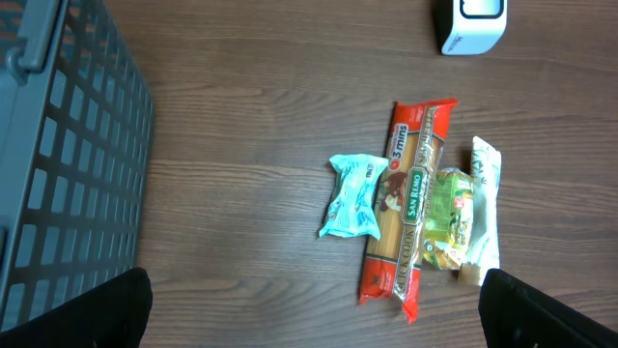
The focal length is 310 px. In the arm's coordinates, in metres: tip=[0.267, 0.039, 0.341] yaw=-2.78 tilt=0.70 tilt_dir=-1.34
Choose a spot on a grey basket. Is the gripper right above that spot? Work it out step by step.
Grey basket: pixel (78, 114)
Where the gripper would land: (282, 259)
Offset right in the picture ≈ -0.165 m
Offset up in the picture ≈ 0.112 m
Picture right, in the arm's axes = (cos(yaw), sin(yaw)) = (cos(-2.78), sin(-2.78)) = (-0.935, -0.354)
Picture up, in the arm's axes = (-sin(yaw), cos(yaw)) = (0.354, -0.935)
Move = offset right · picture right + offset up · picture up = -0.165 · (-0.935, -0.354) + 0.112 · (0.354, -0.935) = (0.194, -0.046) m
New position = tip + move = (0.267, 0.039) + (0.194, -0.046) = (0.461, -0.007) m
Distance to move = √(0.194² + (-0.046)²) = 0.199 m
Lined up (within 0.02 m)? 0.199 ≥ 0.02, so no
